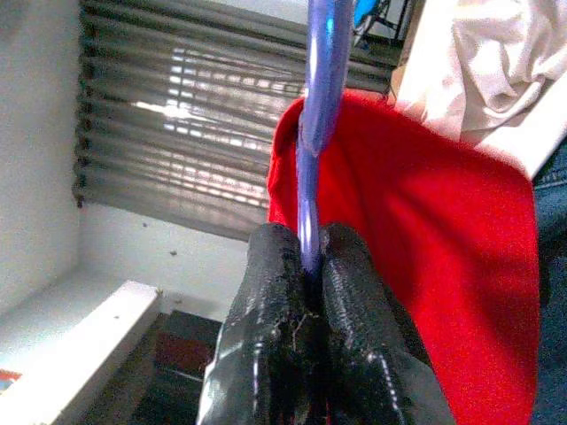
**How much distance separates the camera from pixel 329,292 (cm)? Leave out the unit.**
6.8

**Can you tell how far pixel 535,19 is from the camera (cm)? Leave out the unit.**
18.9

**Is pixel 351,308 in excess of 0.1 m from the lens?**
nope

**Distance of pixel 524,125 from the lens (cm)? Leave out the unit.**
22.1

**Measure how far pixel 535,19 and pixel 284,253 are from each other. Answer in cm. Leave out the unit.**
20.5

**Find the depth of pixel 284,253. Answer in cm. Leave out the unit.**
7.7

